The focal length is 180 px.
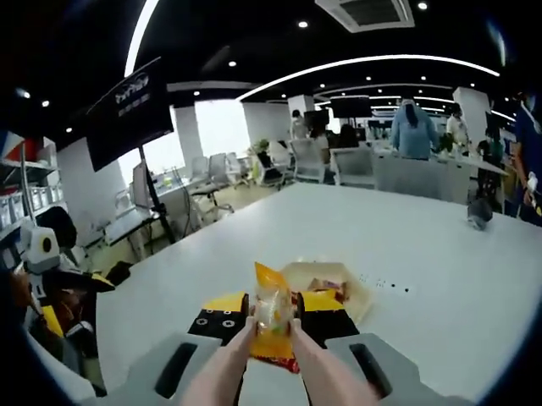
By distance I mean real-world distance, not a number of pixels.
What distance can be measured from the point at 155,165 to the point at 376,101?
7.34m

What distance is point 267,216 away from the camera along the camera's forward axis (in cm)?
72.3

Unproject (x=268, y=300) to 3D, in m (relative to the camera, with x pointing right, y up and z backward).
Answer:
(-0.004, -0.059, -0.105)

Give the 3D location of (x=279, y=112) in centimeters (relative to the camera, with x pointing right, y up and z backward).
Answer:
(18.3, 366.7, -608.2)

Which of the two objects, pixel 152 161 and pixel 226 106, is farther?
pixel 226 106

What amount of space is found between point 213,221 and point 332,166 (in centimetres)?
190.8

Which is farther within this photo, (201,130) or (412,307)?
(201,130)

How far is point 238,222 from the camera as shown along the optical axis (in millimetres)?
708

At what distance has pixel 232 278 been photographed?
0.41m

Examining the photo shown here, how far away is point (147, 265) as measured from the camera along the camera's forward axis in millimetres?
493

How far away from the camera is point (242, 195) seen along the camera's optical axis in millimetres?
3743

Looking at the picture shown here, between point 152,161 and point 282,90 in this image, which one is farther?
point 282,90

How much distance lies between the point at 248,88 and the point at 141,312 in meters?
5.58

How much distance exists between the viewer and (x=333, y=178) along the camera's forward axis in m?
1.99

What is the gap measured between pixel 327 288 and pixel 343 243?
0.662ft

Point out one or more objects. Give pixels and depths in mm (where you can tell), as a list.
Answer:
- upright packet (271, 314)
- tray (344, 278): 321 mm

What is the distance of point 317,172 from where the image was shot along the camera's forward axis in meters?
2.00

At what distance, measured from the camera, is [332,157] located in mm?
1668
